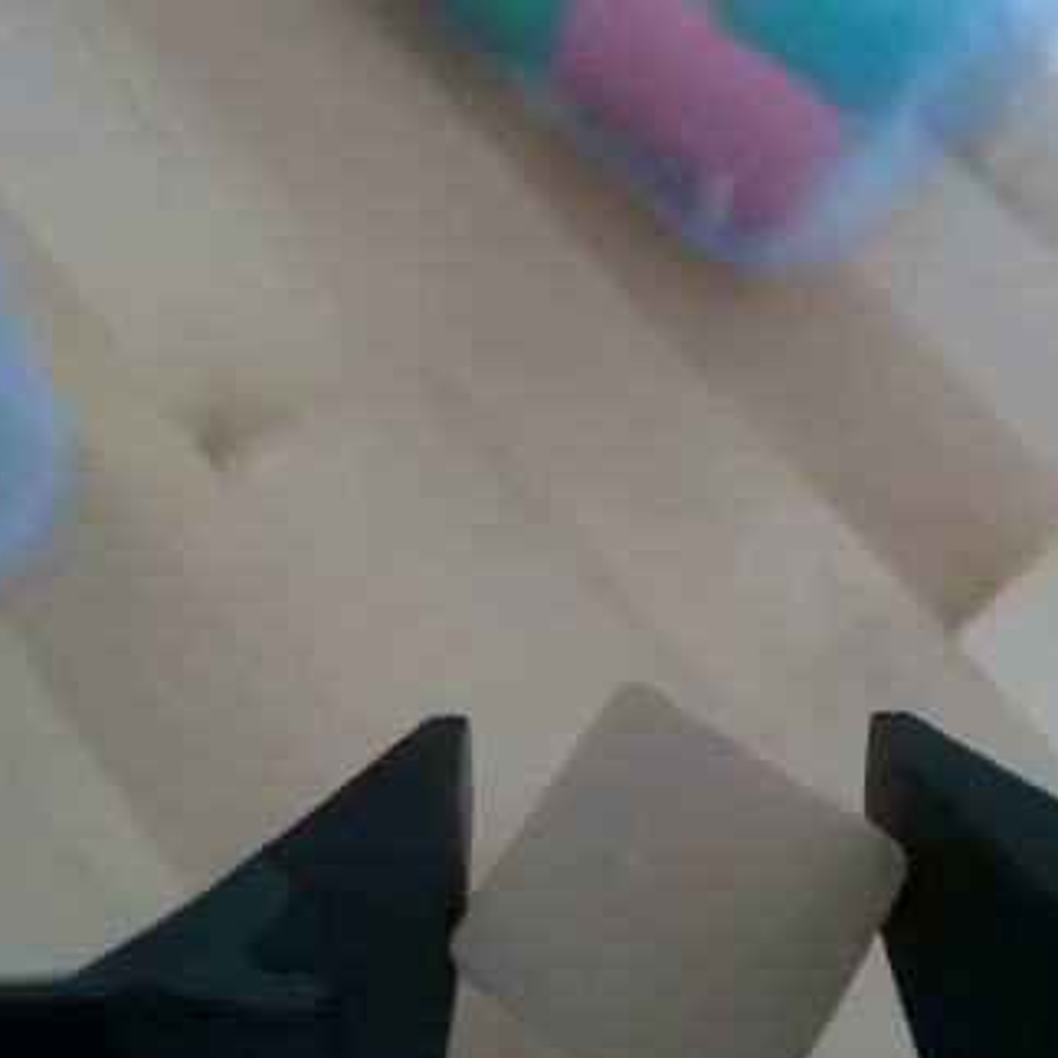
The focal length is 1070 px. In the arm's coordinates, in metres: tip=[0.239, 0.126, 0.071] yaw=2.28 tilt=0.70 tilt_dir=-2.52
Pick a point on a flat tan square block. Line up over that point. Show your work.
Flat tan square block: pixel (676, 918)
Spot straight below the gripper: (676, 767)
Gap right in the picture: about -0.003 m
Gap up in the picture: about -0.016 m
Picture right, in the arm's axes = (cos(yaw), sin(yaw)) = (cos(2.28), sin(2.28)) = (-0.651, 0.759)
Picture up, in the arm's axes = (-sin(yaw), cos(yaw)) = (-0.759, -0.651)
Move = gap right * picture right + gap up * picture up = -0.003 * (-0.651, 0.759) + (-0.016) * (-0.759, -0.651) = (0.014, 0.008) m
Goal = tip + move = (0.239, 0.126) + (0.014, 0.008) = (0.253, 0.134) m
Length of the move = sqrt(0.014^2 + 0.008^2) = 0.016 m
Lined up before the move (within 0.02 m)? 0.016 < 0.02, so yes
